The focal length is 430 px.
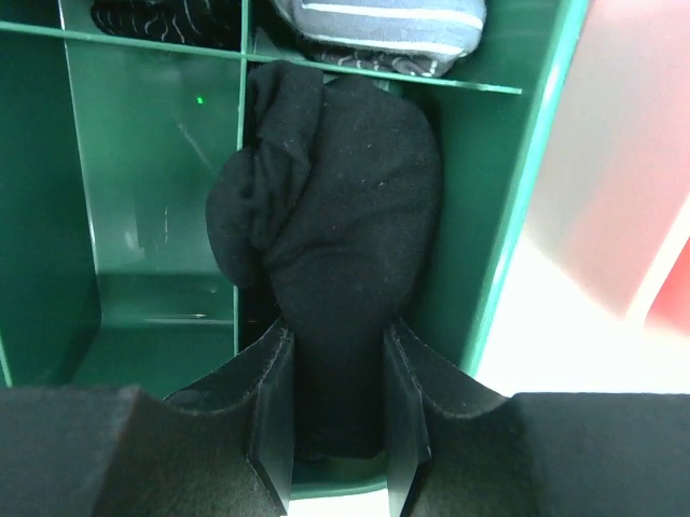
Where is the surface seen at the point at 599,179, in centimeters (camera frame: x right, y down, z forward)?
(8.3, -2.8, 13.7)

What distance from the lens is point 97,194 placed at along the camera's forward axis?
0.515 ft

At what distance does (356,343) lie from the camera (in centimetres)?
12.0

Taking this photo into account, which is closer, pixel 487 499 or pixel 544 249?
pixel 487 499

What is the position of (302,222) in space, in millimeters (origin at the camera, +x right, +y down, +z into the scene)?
(-12, -11, 117)

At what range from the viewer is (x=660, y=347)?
255 mm

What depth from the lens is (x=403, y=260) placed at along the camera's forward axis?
12.3 centimetres

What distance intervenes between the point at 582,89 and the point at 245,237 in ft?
0.43

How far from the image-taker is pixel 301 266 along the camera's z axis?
0.12m

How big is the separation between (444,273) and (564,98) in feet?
0.30

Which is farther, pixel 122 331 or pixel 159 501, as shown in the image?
pixel 122 331

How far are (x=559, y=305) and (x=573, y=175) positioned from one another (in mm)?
96

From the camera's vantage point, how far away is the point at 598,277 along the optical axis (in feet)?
0.43

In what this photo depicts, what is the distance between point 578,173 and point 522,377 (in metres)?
0.14

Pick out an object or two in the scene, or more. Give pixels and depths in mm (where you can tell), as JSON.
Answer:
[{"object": "green tray", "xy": [527, 194]}, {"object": "underwear", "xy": [334, 227], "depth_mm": 118}]

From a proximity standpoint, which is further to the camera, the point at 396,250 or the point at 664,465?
the point at 396,250

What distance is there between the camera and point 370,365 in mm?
122

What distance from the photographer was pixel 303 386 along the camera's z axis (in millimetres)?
100
